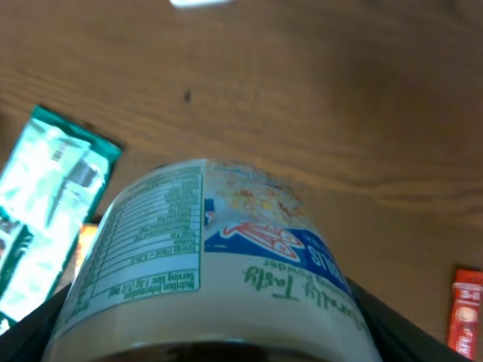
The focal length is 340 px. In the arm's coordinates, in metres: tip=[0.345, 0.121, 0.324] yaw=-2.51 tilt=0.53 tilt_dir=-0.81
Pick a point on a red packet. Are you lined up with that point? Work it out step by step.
Red packet: at (468, 280)
Going straight down, the gripper lands at: (202, 309)
Error right in the picture: about 0.287 m
Error up in the picture: about -0.048 m (as if seen from straight overhead; perspective puts the point's pixel above the landing spot)
Picture right, in the arm's axes = (cos(yaw), sin(yaw)) = (cos(-2.51), sin(-2.51)) = (-0.807, -0.590)
Picture up, in the arm's axes = (-sin(yaw), cos(yaw)) = (0.590, -0.807)
Move = error right * picture right + error up * picture up = 0.287 * (-0.807, -0.590) + (-0.048) * (0.590, -0.807) = (-0.260, -0.131) m
Target = tip + move = (0.345, 0.121) + (-0.260, -0.131) = (0.085, -0.010) m
Distance to move = sqrt((-0.260)^2 + (-0.131)^2) = 0.291 m
Lined up (within 0.02 m)? 0.291 >= 0.02, so no
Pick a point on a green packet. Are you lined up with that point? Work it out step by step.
Green packet: at (45, 197)
Going straight down, the gripper lands at: (202, 309)
Error right in the picture: about -0.220 m
Error up in the picture: about 0.050 m
Picture right, in the arm's axes = (cos(yaw), sin(yaw)) = (cos(-2.51), sin(-2.51)) = (-0.807, -0.590)
Picture up, in the arm's axes = (-sin(yaw), cos(yaw)) = (0.590, -0.807)
Move = error right * picture right + error up * picture up = -0.220 * (-0.807, -0.590) + 0.050 * (0.590, -0.807) = (0.207, 0.089) m
Target = tip + move = (0.345, 0.121) + (0.207, 0.089) = (0.552, 0.210) m
Distance to move = sqrt(0.207^2 + 0.089^2) = 0.225 m
Lined up (within 0.02 m)? 0.225 >= 0.02, so no
